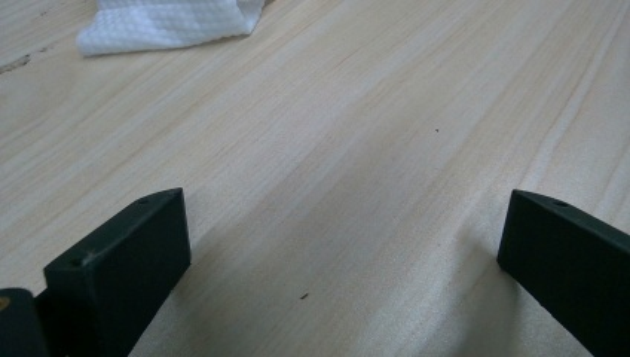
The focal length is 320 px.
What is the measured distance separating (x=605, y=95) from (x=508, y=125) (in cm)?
4.5

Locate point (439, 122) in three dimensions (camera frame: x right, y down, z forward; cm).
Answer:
(4.7, -2.1, 12.2)

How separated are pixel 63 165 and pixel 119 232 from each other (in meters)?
0.073

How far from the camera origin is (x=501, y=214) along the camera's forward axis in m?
0.105

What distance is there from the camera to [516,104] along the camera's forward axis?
12.5 centimetres

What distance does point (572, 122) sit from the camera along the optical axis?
0.400ft

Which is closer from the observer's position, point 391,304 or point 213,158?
point 391,304

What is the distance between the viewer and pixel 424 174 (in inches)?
4.40

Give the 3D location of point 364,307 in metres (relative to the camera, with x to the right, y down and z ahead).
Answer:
(0.014, 0.037, 0.093)

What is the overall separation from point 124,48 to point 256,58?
54 mm

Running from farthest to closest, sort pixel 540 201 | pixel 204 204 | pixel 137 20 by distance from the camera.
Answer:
pixel 137 20, pixel 204 204, pixel 540 201

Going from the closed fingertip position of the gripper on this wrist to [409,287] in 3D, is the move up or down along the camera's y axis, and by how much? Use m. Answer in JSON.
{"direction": "down", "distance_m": 0.025}

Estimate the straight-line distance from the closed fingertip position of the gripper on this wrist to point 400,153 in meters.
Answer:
0.027

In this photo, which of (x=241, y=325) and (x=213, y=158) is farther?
(x=213, y=158)

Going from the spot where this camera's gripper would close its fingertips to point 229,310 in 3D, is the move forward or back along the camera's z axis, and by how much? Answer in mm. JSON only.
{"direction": "back", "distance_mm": 21}

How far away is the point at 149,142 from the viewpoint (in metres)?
0.117

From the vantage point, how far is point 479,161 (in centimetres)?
11.4

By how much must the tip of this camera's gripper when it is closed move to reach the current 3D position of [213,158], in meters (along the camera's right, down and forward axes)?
(-0.046, -0.015, 0.001)

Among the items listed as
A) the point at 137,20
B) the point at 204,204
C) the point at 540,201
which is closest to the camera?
the point at 540,201

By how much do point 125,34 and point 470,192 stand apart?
0.478 ft

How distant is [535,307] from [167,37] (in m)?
0.162

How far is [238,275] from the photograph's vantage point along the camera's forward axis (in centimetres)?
9.7

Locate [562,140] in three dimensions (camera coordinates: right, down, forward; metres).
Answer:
(0.091, -0.014, 0.118)

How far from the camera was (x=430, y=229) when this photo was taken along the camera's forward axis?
0.338 ft

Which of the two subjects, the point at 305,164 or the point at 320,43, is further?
the point at 320,43

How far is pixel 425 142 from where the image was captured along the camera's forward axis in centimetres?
11.8

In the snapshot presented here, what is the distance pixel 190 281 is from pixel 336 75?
9.4 cm
